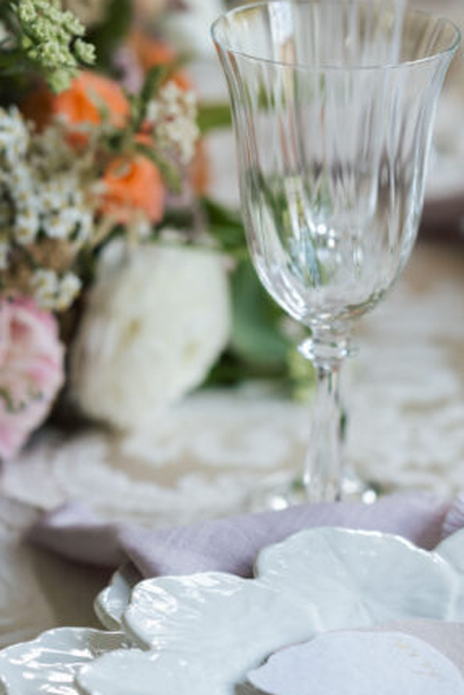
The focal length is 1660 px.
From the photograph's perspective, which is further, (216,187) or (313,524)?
(216,187)

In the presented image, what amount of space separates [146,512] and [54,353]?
106mm

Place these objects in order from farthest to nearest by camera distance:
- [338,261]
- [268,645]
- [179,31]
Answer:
1. [179,31]
2. [338,261]
3. [268,645]

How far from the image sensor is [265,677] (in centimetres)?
66

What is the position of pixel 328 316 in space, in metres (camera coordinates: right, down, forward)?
(0.05, -0.02, 0.85)

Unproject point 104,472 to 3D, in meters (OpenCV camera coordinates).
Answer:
(-0.08, 0.08, 1.01)

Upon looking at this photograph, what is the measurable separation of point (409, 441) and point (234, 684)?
1.32ft

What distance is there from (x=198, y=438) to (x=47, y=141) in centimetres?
21

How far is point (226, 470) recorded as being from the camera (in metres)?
1.01

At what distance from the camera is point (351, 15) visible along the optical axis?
979 millimetres

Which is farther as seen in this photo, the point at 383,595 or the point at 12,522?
the point at 12,522

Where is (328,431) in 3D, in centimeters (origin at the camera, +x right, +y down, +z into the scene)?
(5, 4, 88)

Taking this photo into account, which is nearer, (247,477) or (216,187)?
(247,477)

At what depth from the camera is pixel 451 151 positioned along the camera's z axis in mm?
1513

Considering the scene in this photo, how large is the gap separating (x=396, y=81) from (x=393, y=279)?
11 centimetres

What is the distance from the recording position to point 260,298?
113 cm

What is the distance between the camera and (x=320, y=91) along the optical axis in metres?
0.78

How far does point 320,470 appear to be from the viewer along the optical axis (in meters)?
0.88

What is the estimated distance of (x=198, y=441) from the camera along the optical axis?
3.47 feet

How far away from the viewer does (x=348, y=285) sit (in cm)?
83

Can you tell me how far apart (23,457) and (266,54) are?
0.97ft

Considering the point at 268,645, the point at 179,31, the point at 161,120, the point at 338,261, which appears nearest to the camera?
the point at 268,645

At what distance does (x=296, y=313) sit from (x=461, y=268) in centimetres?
51
